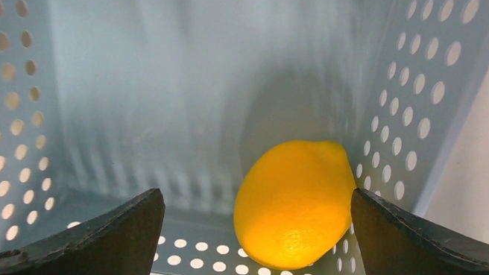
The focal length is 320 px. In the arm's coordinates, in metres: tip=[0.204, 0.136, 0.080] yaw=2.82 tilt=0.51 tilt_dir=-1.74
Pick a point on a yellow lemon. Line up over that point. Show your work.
Yellow lemon: at (291, 209)
Spot straight below the gripper: (261, 171)
Error right in the picture ≈ 0.017 m
Error up in the picture ≈ -0.013 m
Picture right, in the arm's axes = (cos(yaw), sin(yaw)) = (cos(2.82), sin(2.82)) = (-0.949, 0.316)
Picture up, in the arm's axes = (-sin(yaw), cos(yaw)) = (-0.316, -0.949)
Move = error right × picture right + error up × picture up = 0.017 × (-0.949, 0.316) + (-0.013) × (-0.316, -0.949) = (-0.012, 0.018) m
Goal = tip + move = (0.204, 0.136) + (-0.012, 0.018) = (0.192, 0.154) m
Distance to move = √((-0.012)² + 0.018²) = 0.022 m
Lined up to begin with (within 0.02 m)? 0.022 ≥ 0.02, so no
